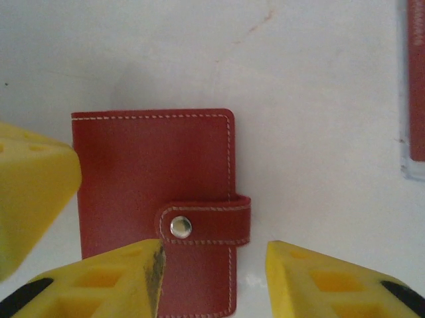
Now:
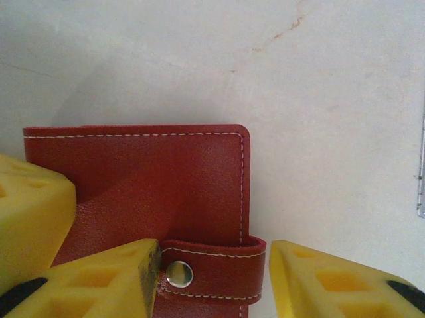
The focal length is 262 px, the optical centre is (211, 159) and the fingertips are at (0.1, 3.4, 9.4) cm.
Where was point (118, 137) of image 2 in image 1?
[134, 118]
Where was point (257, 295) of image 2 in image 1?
[245, 239]
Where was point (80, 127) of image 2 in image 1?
[107, 111]
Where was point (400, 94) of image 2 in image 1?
[371, 66]
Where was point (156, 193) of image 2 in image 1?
[162, 162]
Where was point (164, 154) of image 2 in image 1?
[168, 131]
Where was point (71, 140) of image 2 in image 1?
[100, 119]
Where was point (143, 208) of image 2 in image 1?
[152, 174]
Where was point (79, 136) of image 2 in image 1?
[106, 117]
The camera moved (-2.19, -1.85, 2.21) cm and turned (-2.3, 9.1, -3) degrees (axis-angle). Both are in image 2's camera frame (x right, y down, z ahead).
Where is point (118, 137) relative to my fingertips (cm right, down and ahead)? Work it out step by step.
In image 1: (134, 118)
Lens distortion: small
With the camera's turn undone = (134, 118) rotated by (2.3, -9.1, 3) degrees = (88, 99)
Disparity in y = 99 − 137 = -38 px
Pixels from centre = 99 − 159 = -60 px
Depth = (focal length × move down − pixels from centre × move ahead) / disparity = (262 × (-1.85) − (-60) × 2.21) / (-38) = (-484.7 − (-132.6)) / (-38) = -352.1 / (-38) = 9.3 cm
Right of the camera = (x − centre x) × depth / focal length = (118 − 211) × 9.3 / 262 = -3.3 cm
Down from the camera = (y − centre y) × depth / focal length = (137 − 159) × 9.3 / 262 = -0.8 cm
Offset = (right, down, depth) − fingertips = (-3.3, -0.8, 9.3) − (0.1, 3.4, 9.4) = (-3.4, -4.2, -0.1) cm
Between the fingers? no
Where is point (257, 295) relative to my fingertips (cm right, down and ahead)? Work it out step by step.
In image 1: (245, 239)
Lens distortion: small
With the camera's turn undone = (245, 239) rotated by (2.3, -9.1, 3) degrees = (199, 228)
Disparity in y = 228 − 295 = -67 px
Pixels from centre = 228 − 159 = 69 px
Depth = (focal length × move down − pixels from centre × move ahead) / disparity = (262 × (-1.85) − 69 × 2.21) / (-67) = (-484.7 − 152.49) / (-67) = -637.19 / (-67) = 9.5 cm
Right of the camera = (x − centre x) × depth / focal length = (257 − 211) × 9.5 / 262 = 1.7 cm
Down from the camera = (y − centre y) × depth / focal length = (295 − 159) × 9.5 / 262 = 4.9 cm
Offset = (right, down, depth) − fingertips = (1.7, 4.9, 9.5) − (0.1, 3.4, 9.4) = (1.6, 1.5, 0.1) cm
Between the fingers? maybe
